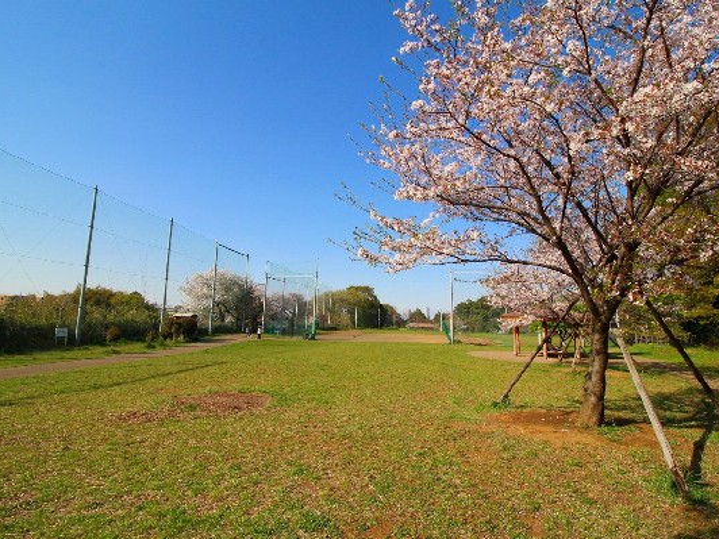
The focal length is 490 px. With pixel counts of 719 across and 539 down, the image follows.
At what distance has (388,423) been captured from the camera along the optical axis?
666 centimetres

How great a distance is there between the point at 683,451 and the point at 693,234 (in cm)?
248

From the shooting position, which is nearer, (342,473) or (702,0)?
(342,473)

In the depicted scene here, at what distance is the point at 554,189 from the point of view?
654cm

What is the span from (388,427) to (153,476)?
3.02m

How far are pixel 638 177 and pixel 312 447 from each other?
4749mm

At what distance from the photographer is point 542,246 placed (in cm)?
1001

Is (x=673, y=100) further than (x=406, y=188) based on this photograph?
No

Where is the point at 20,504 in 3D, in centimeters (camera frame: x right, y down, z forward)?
(-249, 173, 364)

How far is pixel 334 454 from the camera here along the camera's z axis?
5160mm

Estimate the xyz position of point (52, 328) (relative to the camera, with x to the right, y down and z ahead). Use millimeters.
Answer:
(-11269, 2181, 18124)

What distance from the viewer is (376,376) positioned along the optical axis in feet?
38.5

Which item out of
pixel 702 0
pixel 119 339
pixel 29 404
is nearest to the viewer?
pixel 702 0

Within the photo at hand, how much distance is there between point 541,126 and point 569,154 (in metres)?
0.55

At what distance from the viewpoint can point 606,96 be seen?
17.9 feet

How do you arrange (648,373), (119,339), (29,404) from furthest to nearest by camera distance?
(119,339)
(648,373)
(29,404)

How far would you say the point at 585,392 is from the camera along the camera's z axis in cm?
706

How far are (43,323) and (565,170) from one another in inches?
714

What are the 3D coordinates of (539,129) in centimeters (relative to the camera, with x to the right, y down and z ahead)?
(226, -176, 621)

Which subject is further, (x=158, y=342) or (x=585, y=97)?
(x=158, y=342)

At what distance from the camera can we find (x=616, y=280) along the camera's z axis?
6067 millimetres

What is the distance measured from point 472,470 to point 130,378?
8.52 meters

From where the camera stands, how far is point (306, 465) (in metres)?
4.78
